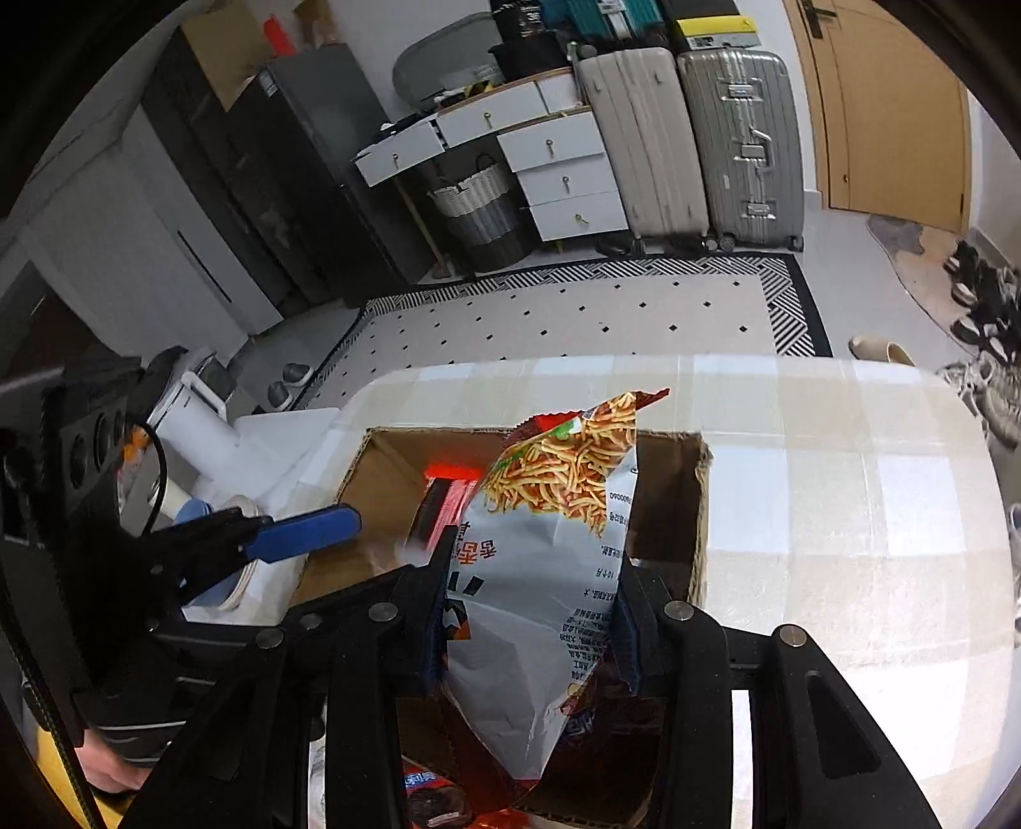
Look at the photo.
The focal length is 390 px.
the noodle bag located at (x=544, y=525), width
I'd estimate 4.2cm.

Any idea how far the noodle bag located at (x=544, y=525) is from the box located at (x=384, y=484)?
About 18.0cm, straight-line.

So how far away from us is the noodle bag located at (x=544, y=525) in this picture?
Roughly 9.7cm.

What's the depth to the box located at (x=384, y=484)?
Approximately 24.6cm.

